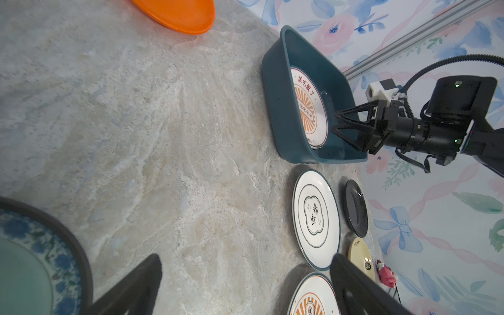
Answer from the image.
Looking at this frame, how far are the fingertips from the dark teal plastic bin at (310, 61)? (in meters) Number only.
0.45
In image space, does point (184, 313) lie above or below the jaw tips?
below
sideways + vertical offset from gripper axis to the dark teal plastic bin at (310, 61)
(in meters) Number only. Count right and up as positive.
(0.15, 0.10)
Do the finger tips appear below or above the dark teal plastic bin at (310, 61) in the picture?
below
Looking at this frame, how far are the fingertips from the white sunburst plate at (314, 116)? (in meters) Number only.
0.39
